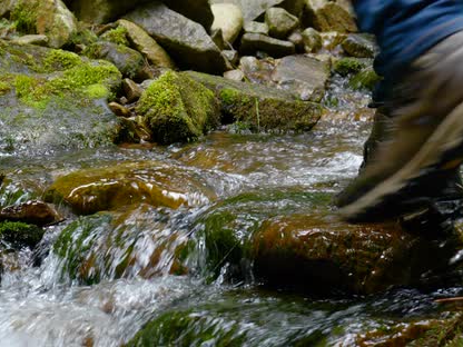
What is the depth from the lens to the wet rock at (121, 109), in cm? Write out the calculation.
Opposite edges: (108, 105), (131, 113)
True span across the line of sight: about 26.4 cm
Span in pixels = sqrt((131 - 108)^2 + (113 - 105)^2) = 24 px
Focal length: about 590 px
Distance from the camera = focal length * true span / span in pixels = 590 * 26.4 / 24 = 649.0 cm
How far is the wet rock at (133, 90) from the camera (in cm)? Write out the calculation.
Opposite edges: (129, 78), (129, 102)
True span across the line of sight: about 27.1 cm
Span in pixels = 102 - 78 = 24 px
Distance from the camera = focal length * true span / span in pixels = 590 * 27.1 / 24 = 666.2 cm
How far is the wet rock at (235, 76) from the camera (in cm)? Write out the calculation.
Opposite edges: (223, 75), (244, 75)
True span across the line of sight: about 30.5 cm
Span in pixels = 244 - 223 = 21 px
Distance from the camera = focal length * true span / span in pixels = 590 * 30.5 / 21 = 856.9 cm
